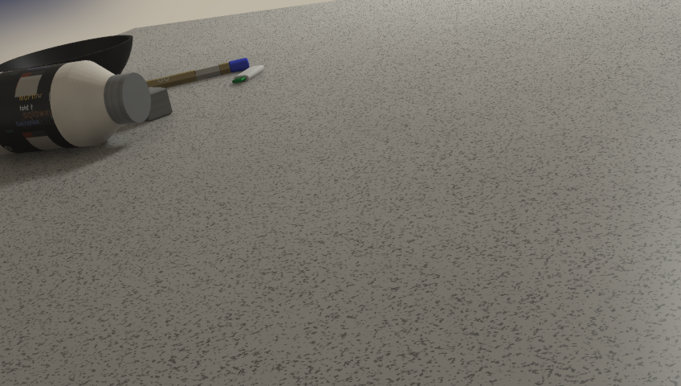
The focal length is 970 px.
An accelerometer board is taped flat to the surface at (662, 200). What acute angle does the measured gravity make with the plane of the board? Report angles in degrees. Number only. 90
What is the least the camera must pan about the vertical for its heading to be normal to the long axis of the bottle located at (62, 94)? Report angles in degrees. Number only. 20
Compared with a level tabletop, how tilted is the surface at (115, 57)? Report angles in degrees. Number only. 64
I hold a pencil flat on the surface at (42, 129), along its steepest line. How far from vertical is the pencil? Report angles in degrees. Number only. 17
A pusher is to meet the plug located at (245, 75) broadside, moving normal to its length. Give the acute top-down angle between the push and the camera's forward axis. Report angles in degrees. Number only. 71
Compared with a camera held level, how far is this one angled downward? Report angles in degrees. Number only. 18
